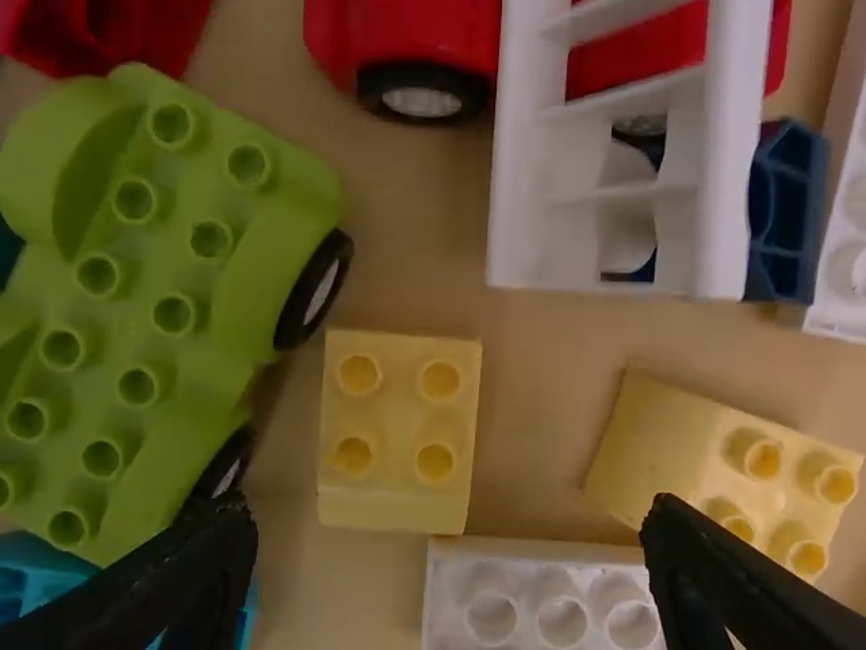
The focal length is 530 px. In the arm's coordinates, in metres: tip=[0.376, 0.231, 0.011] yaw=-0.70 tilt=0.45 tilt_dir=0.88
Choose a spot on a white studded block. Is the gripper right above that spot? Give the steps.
White studded block: pixel (541, 604)
Going straight down, the gripper lands at: (447, 496)
Error right in the picture ≈ 0.021 m
Error up in the picture ≈ -0.028 m
Picture right, in the arm's axes = (cos(yaw), sin(yaw)) = (cos(-0.70), sin(-0.70)) = (0.765, -0.644)
Picture up, in the arm's axes = (-sin(yaw), cos(yaw)) = (0.644, 0.765)
Move = error right · picture right + error up · picture up = 0.021 · (0.765, -0.644) + (-0.028) · (0.644, 0.765) = (-0.002, -0.035) m
Target = tip + move = (0.376, 0.231) + (-0.002, -0.035) = (0.374, 0.196) m
Length of the move = √((-0.002)² + (-0.035)²) = 0.035 m
Lined up (within 0.02 m)? 0.035 ≥ 0.02, so no
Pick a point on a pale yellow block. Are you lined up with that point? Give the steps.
Pale yellow block: pixel (399, 432)
Going straight down, the gripper lands at: (447, 496)
Error right in the picture ≈ -0.010 m
Error up in the picture ≈ 0.014 m
Picture right, in the arm's axes = (cos(yaw), sin(yaw)) = (cos(-0.70), sin(-0.70)) = (0.765, -0.644)
Picture up, in the arm's axes = (-sin(yaw), cos(yaw)) = (0.644, 0.765)
Move = error right · picture right + error up · picture up = -0.010 · (0.765, -0.644) + 0.014 · (0.644, 0.765) = (0.001, 0.017) m
Target = tip + move = (0.376, 0.231) + (0.001, 0.017) = (0.377, 0.248) m
Length of the move = √(0.001² + 0.017²) = 0.017 m
Lined up (within 0.02 m)? 0.017 < 0.02, so yes
